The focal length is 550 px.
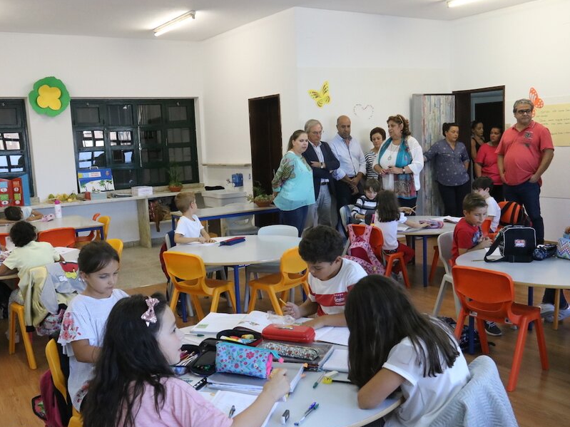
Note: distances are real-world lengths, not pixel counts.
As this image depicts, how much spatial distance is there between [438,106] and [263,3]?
3017mm

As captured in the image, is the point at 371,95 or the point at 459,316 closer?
the point at 459,316

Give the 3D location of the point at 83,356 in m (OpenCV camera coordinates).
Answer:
(-0.86, 0.61, 2.31)

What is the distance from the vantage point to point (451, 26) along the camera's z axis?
333 inches

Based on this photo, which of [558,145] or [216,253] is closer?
[216,253]

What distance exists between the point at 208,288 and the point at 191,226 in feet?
2.74

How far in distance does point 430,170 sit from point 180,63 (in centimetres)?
429

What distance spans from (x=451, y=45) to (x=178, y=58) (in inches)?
168

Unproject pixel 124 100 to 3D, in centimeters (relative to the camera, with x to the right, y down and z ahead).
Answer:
(-254, -180, 868)

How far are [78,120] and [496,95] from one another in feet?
24.0

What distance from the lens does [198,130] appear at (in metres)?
9.35

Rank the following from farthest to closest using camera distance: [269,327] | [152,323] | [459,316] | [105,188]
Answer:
[105,188], [459,316], [269,327], [152,323]

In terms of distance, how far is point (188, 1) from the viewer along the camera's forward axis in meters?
6.41

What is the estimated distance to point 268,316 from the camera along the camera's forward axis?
8.45 ft

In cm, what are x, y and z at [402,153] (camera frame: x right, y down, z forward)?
(149, -76, 711)

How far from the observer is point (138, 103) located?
8817 millimetres

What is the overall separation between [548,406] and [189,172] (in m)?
7.26

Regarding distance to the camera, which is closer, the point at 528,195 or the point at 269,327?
the point at 269,327

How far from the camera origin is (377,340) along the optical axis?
1.86m

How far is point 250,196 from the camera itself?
24.8 feet

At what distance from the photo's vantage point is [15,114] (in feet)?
25.9

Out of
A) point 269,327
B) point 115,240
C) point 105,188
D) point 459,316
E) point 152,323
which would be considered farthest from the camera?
point 105,188

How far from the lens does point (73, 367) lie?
7.77ft
